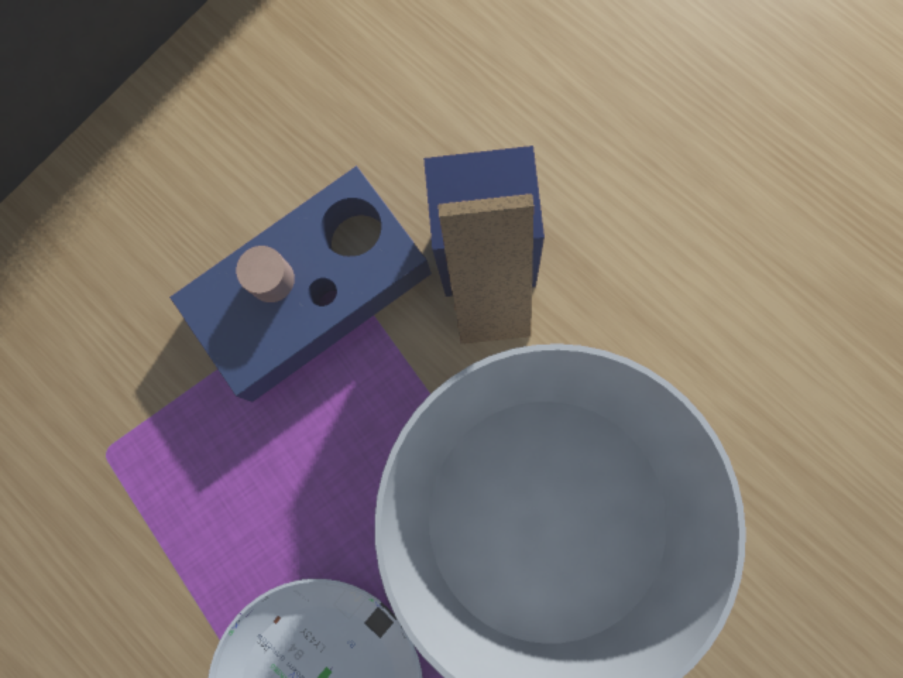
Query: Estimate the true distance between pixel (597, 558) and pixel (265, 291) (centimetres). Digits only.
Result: 27.8
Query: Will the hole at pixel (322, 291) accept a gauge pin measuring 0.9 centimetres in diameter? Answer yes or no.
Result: yes
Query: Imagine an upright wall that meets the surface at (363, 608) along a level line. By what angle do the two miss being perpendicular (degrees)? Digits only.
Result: 32
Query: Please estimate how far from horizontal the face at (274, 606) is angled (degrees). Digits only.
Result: 32
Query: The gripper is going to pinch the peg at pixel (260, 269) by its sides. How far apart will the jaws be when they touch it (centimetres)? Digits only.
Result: 3.1
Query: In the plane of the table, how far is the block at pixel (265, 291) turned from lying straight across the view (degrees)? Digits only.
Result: 36
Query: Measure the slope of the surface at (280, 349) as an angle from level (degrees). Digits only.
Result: 0
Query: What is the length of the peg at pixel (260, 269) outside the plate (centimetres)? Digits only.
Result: 2.8
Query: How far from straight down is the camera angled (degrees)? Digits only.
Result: 11
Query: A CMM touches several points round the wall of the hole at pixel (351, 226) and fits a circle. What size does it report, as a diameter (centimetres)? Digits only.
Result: 4.2
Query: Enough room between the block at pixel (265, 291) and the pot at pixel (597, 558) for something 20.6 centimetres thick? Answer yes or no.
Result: no
